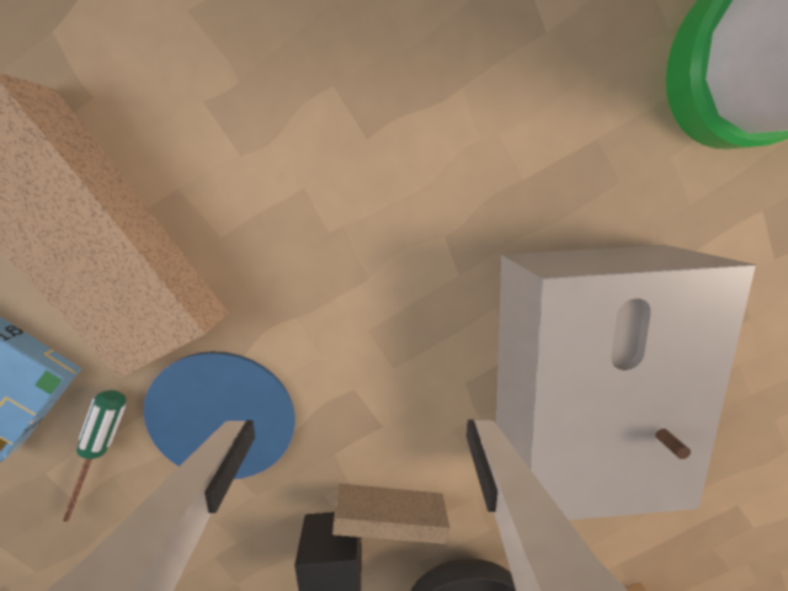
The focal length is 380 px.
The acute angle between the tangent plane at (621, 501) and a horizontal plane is 0°.
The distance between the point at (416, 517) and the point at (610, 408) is 147 mm.
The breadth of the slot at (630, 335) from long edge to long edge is 17 mm.
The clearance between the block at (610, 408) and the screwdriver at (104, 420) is 242 mm.
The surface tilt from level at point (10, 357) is 0°.
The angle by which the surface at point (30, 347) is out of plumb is 1°.
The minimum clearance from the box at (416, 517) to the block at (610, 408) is 50 mm.
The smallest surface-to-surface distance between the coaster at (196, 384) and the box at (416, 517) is 47 mm.
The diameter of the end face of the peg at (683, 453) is 7 mm.
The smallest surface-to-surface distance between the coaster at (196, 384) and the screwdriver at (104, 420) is 10 mm.
